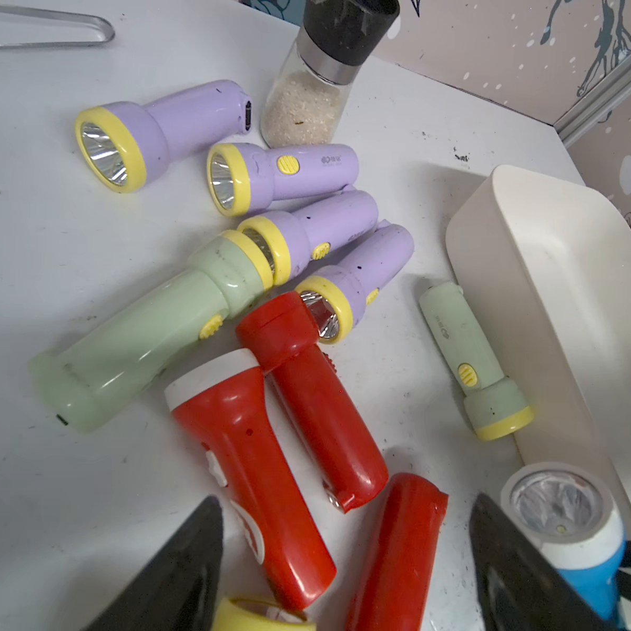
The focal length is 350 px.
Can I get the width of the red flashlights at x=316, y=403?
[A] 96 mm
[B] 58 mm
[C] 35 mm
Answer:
[C] 35 mm
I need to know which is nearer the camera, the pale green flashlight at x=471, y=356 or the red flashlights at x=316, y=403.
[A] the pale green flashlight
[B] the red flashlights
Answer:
[B] the red flashlights
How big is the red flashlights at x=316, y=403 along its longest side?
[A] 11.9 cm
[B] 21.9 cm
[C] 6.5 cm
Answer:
[A] 11.9 cm
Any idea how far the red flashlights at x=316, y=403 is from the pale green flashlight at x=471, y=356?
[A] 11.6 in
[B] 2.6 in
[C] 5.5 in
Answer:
[C] 5.5 in
